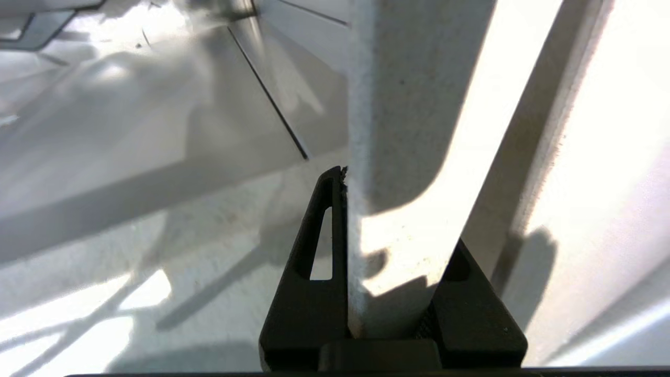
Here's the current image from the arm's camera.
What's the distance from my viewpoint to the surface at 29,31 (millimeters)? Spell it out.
five hundred fifty millimetres
